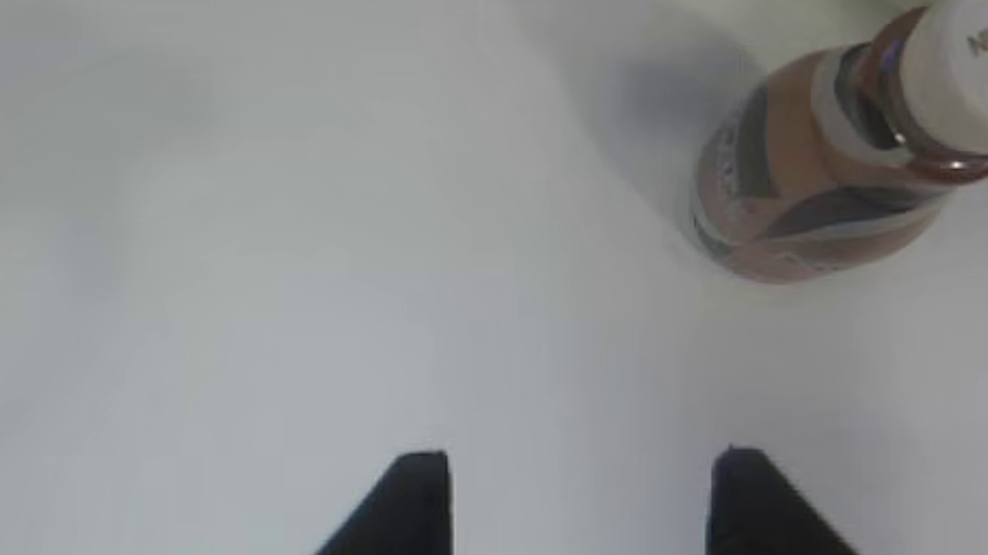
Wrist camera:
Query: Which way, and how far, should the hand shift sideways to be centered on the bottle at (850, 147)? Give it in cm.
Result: Roughly 6.1 cm right for the bottle at (850, 147).
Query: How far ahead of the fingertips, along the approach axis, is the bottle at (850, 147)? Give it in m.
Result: Approx. 0.128 m.
